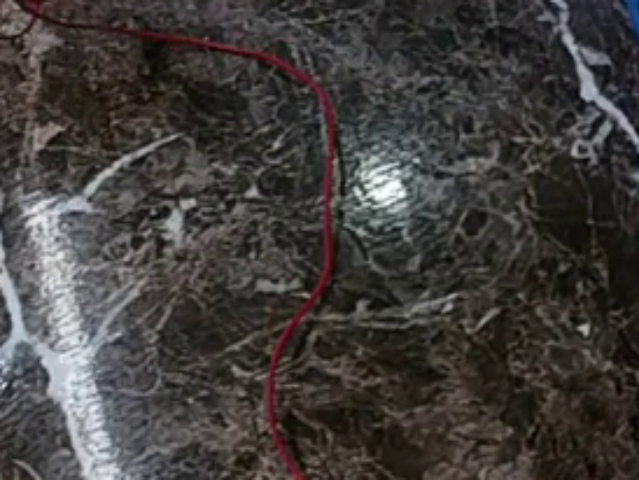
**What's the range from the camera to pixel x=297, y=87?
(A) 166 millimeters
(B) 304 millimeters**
(B)

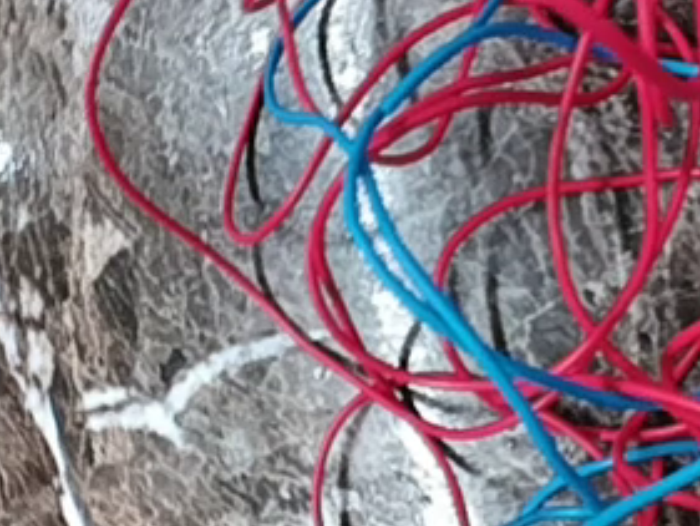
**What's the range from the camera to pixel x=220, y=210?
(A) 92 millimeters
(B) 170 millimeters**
(B)

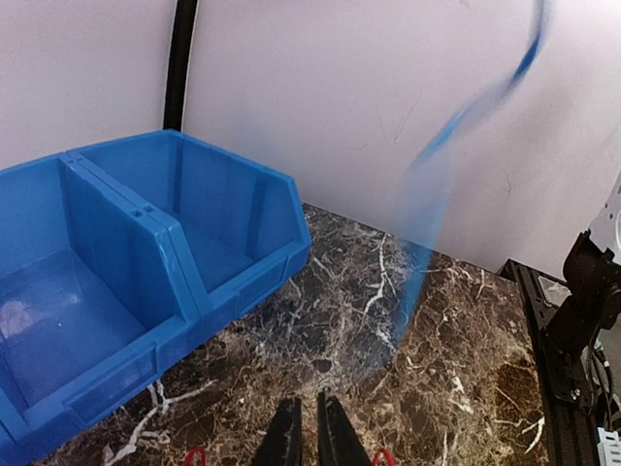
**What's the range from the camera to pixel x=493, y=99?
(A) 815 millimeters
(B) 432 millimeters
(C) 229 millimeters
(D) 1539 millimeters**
(B)

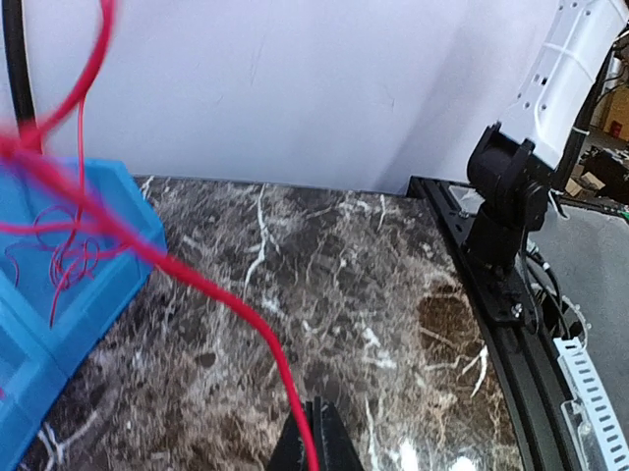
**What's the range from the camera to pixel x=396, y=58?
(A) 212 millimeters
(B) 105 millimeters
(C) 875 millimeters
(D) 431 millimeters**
(D)

